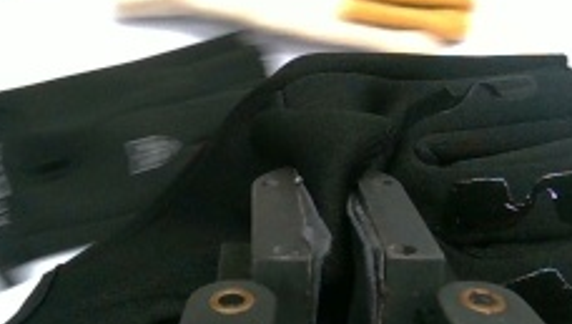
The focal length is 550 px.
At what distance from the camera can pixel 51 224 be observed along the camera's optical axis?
23.3 centimetres

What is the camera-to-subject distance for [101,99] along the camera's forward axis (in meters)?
0.265

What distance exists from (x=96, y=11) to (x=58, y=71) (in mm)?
48

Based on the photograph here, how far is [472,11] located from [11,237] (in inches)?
9.83

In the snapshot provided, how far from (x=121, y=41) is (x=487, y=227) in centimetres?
23.6

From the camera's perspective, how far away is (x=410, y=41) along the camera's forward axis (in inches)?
10.71

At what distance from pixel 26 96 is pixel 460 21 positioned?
0.719 ft

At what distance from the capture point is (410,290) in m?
0.073

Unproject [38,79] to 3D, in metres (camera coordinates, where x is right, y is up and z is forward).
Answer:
(-0.135, 0.045, 0.296)

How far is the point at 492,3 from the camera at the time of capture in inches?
11.69

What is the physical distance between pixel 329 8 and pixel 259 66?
47 mm

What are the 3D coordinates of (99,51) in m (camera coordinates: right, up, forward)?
(-0.104, 0.061, 0.303)

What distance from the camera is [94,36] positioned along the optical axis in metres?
0.310

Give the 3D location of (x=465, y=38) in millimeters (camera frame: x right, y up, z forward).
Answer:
(90, 62, 279)

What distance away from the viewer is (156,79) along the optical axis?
27.5 cm

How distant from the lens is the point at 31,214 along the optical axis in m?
0.236

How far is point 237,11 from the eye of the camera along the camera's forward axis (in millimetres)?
290
